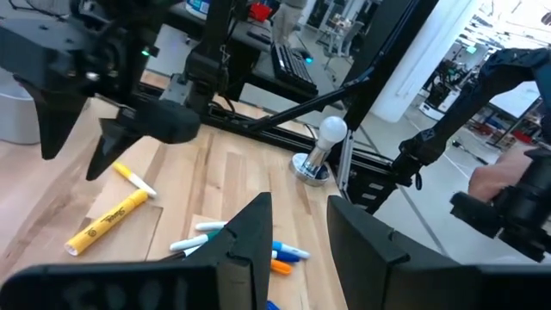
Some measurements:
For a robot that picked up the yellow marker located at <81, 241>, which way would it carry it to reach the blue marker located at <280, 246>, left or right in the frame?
Right
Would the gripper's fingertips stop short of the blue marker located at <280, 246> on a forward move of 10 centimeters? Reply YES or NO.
YES
